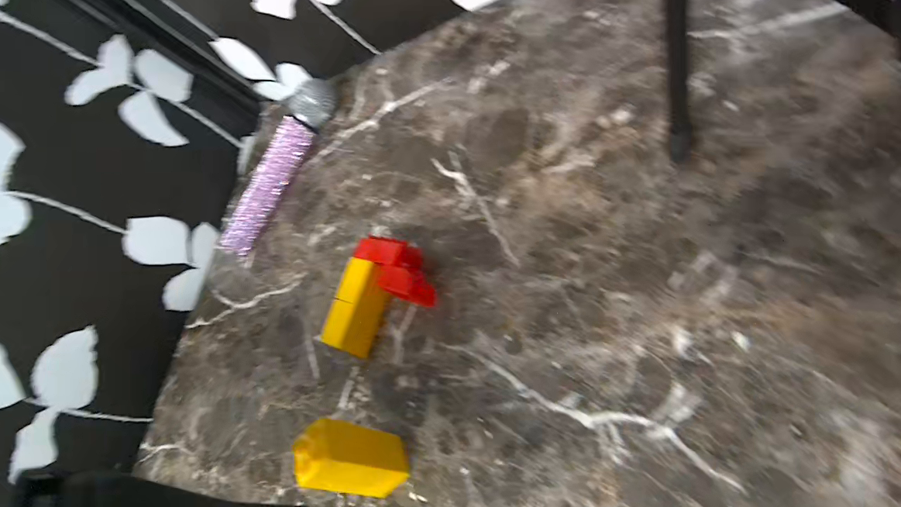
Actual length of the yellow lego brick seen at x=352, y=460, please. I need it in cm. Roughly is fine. 8
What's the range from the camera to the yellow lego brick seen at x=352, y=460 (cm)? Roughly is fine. 36
